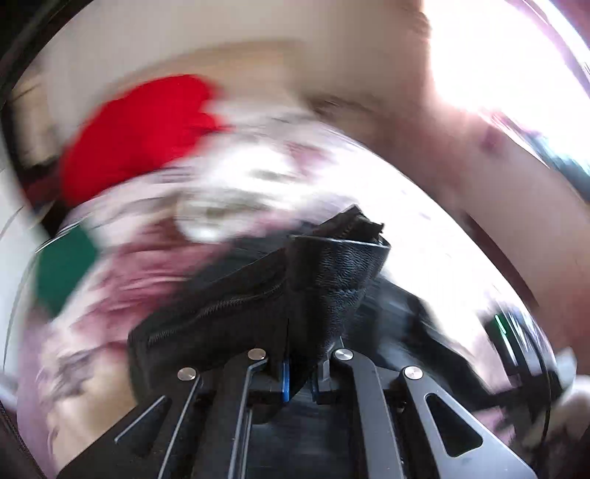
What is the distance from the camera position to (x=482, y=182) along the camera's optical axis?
0.908 metres

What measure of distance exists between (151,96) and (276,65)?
34.00 inches

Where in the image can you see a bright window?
(516, 55)

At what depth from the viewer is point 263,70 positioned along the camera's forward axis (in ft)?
3.753

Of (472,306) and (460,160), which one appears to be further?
(460,160)

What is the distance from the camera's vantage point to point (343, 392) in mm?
63

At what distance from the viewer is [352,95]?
56.21 inches

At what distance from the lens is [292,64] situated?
45.95 inches

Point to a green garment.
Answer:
(62, 272)

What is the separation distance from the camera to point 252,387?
62mm

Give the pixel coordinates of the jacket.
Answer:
(295,291)

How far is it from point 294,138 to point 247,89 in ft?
2.691

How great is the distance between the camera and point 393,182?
0.583m

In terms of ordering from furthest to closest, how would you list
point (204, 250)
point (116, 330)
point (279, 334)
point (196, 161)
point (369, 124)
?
point (369, 124) → point (196, 161) → point (204, 250) → point (116, 330) → point (279, 334)

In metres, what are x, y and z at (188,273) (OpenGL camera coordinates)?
(-0.196, -0.042, -0.385)

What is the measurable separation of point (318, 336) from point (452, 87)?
1.745 metres

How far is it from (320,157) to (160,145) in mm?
659

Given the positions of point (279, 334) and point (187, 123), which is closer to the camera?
point (279, 334)

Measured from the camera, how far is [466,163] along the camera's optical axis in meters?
0.979

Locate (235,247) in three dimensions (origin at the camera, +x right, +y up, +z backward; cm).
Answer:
(-11.1, 0.8, -41.3)

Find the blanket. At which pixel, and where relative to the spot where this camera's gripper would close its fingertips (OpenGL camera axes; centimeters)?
(239, 184), offset (-13.3, 19.7, -38.9)

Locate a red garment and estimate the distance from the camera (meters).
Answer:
(140, 136), 0.704 meters
